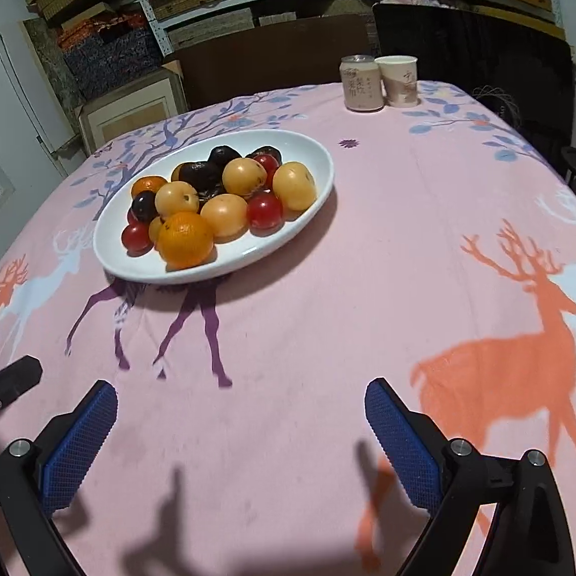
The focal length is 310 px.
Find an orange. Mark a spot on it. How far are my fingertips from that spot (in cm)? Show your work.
Where the fingertips would meet: pixel (245, 381), depth ≈ 12.9 cm
Orange: pixel (186, 238), depth ≈ 23.6 cm
Ahead = object depth - fingertip depth = 23.6 - 12.9 = 10.7 cm
Right of the fingertips ≈ -4.5 cm
Down from the fingertips ≈ -8.1 cm
Total distance = sqrt(ahead^2 + right^2 + down^2) = sqrt(10.7^2 + (-4.5)^2 + (-8.1)^2) = 14.2 cm
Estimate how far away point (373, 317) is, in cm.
19.4
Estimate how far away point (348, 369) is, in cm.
17.7
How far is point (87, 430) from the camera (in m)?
0.084
